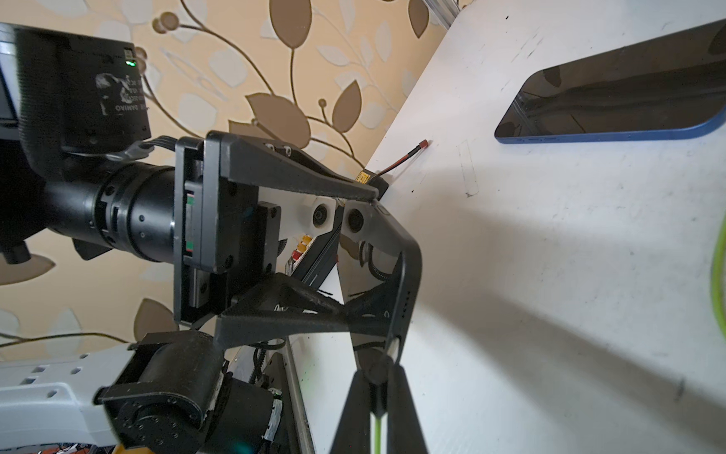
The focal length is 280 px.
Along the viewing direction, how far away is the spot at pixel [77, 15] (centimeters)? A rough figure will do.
46 centimetres.

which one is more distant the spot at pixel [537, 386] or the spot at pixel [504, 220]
The spot at pixel [504, 220].

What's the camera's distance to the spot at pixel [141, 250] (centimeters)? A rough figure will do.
17 centimetres.

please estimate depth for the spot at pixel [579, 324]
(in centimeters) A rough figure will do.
13 centimetres.

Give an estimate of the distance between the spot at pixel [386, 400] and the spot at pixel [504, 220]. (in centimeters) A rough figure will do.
16 centimetres.

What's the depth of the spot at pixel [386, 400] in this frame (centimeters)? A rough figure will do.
8 centimetres.

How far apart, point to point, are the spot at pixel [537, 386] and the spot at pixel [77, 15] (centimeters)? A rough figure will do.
73 centimetres.

